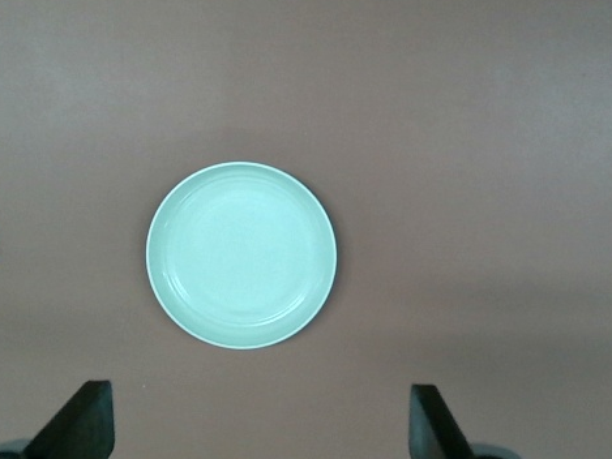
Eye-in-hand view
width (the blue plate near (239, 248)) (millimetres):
198
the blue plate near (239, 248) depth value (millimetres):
548
